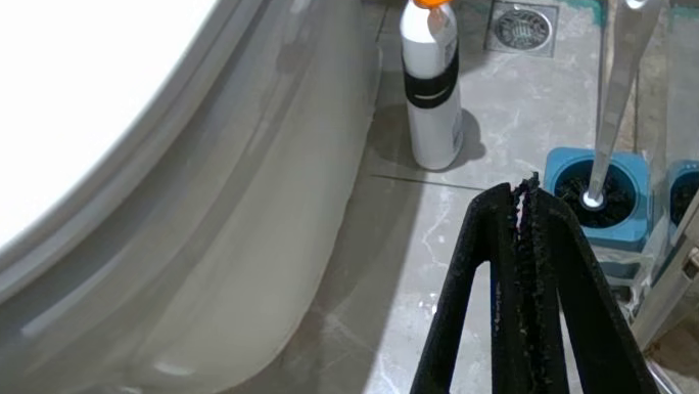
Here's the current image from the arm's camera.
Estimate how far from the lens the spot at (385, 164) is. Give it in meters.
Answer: Somewhere near 0.840m.
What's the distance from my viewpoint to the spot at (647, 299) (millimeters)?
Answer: Roughly 553mm from the viewpoint.
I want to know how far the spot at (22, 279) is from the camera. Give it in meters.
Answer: Looks like 0.341m.
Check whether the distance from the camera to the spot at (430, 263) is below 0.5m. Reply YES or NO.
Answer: NO
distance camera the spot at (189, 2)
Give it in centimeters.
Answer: Looks like 41.3cm.
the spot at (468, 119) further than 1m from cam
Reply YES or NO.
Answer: NO
